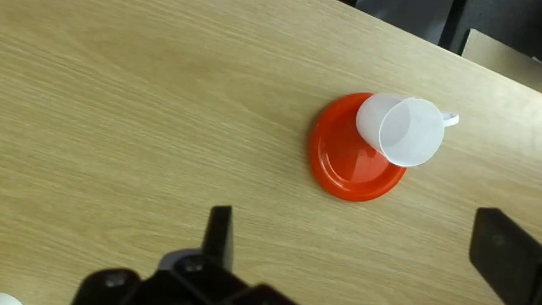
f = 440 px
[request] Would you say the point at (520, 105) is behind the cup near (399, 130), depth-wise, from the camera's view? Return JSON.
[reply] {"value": true}
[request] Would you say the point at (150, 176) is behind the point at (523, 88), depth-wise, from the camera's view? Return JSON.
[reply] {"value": false}
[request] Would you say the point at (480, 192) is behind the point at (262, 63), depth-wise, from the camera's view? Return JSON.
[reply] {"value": true}
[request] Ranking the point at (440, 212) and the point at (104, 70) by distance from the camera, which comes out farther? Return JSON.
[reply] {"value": "point at (440, 212)"}
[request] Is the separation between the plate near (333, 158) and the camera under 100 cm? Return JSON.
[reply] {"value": true}
